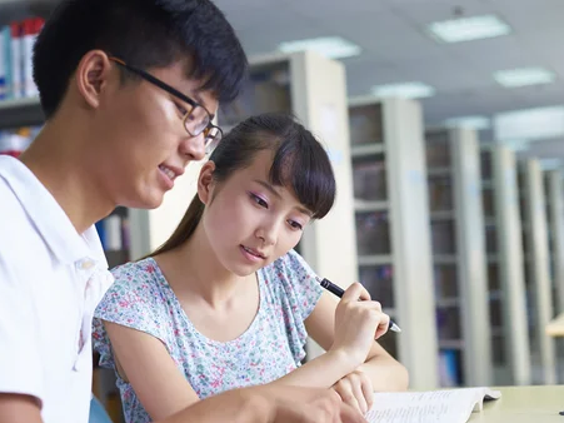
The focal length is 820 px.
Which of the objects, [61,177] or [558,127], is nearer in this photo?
[61,177]

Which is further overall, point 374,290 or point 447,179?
point 447,179

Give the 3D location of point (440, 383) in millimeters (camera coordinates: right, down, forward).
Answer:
(1144, 1239, 5904)

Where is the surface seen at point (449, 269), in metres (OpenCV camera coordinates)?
(1.24, 0.43, 6.08)

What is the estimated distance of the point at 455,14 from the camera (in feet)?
21.7

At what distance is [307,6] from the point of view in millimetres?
6268

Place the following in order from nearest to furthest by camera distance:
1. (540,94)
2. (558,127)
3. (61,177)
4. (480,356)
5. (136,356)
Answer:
(61,177)
(136,356)
(480,356)
(540,94)
(558,127)

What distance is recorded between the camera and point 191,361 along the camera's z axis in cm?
131

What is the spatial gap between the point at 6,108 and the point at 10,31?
0.29 m

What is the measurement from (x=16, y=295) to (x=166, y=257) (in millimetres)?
718

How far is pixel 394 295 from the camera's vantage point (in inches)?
192

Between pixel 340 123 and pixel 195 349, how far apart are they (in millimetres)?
2794

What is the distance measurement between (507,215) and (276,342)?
19.5 feet

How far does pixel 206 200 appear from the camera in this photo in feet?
4.70

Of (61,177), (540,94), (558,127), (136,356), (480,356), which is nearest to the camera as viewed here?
(61,177)

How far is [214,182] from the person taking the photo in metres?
1.43

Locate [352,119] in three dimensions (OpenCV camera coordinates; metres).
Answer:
(0.43, -0.56, 4.98)

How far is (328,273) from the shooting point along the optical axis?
3.81m

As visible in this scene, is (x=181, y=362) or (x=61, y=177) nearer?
(x=61, y=177)

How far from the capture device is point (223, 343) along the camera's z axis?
136 centimetres

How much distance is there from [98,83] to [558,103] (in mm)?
10466

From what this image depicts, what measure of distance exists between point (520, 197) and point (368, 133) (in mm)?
4223

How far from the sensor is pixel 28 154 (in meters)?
0.85
